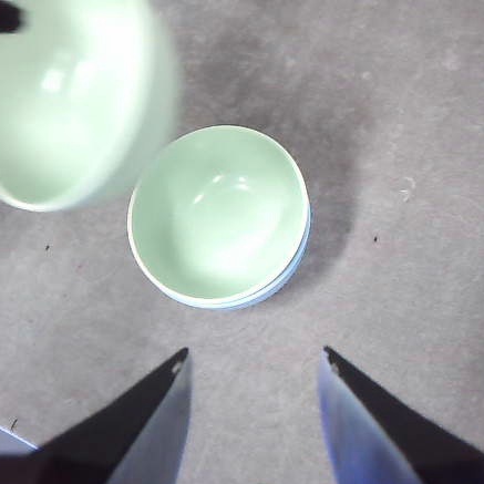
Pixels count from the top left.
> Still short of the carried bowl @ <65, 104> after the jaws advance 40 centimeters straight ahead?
No.
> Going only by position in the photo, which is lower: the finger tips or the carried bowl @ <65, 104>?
The finger tips.
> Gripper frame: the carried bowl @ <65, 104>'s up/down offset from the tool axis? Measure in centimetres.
Up 4.9 centimeters.
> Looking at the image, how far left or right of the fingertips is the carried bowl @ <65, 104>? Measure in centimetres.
Left 13.7 centimeters.
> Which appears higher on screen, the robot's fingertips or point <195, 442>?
The robot's fingertips.
